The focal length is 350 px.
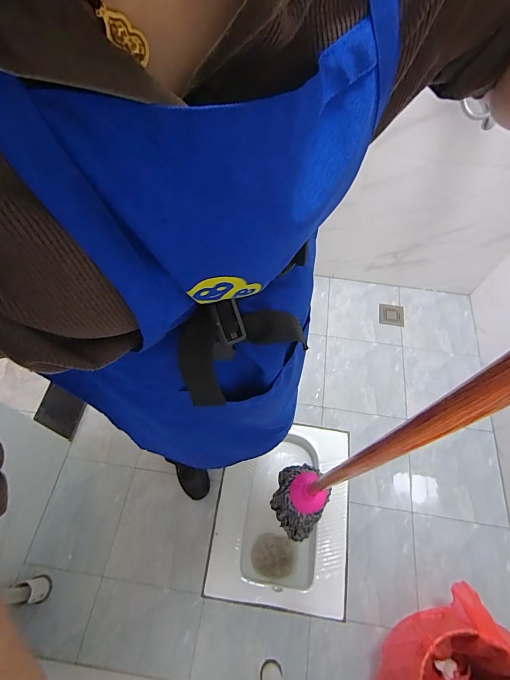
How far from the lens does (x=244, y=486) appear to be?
3.598 ft

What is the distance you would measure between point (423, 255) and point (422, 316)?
24.0cm

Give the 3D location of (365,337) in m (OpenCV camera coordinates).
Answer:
(0.425, -0.010, 1.350)

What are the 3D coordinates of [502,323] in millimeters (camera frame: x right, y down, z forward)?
(859, -59, 1219)

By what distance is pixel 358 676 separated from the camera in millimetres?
837

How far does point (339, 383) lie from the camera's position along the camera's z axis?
125.6 centimetres

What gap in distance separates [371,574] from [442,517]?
27.8 centimetres

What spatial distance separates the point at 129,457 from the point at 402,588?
0.852m

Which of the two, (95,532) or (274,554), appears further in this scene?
(274,554)

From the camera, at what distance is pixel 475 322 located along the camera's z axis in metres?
1.368

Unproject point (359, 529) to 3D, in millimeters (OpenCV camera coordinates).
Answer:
(303, 552, 1021)

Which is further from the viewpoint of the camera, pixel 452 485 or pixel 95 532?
pixel 452 485

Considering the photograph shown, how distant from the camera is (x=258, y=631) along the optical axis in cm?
89.8

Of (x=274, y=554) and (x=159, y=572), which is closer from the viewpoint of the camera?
(x=159, y=572)

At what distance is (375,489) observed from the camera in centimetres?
107.4

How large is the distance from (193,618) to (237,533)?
222mm

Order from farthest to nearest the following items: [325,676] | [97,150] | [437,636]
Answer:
1. [325,676]
2. [437,636]
3. [97,150]

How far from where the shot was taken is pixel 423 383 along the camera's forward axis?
4.088 ft

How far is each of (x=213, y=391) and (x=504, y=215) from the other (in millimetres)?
1253

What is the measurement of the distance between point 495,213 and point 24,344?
4.483ft

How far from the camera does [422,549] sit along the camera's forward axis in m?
1.001

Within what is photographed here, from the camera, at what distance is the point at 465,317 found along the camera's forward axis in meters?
1.392

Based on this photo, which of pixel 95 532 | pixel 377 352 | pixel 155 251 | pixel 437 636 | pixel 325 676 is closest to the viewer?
pixel 155 251
